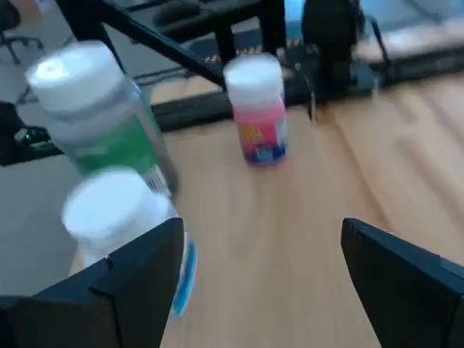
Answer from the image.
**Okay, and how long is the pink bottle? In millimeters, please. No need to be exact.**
81

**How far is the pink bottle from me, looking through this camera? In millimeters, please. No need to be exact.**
206

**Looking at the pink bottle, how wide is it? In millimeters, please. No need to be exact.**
37

